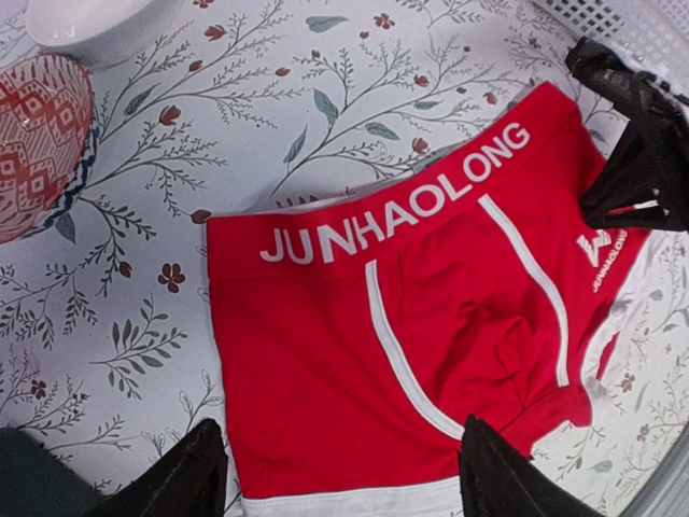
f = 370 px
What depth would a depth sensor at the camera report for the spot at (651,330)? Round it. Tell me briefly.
It's 9 inches away.
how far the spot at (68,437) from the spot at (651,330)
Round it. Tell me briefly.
approx 18 inches
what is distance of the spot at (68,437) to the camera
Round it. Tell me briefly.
The camera is 7 inches from the spot at (68,437).
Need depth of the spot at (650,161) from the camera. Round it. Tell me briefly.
Approximately 6 inches.
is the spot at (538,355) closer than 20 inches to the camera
Yes
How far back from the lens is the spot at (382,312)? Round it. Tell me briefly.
8 inches, roughly.
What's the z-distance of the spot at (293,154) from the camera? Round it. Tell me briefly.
Approximately 9 inches.
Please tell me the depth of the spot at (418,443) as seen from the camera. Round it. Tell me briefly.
8 inches or so.
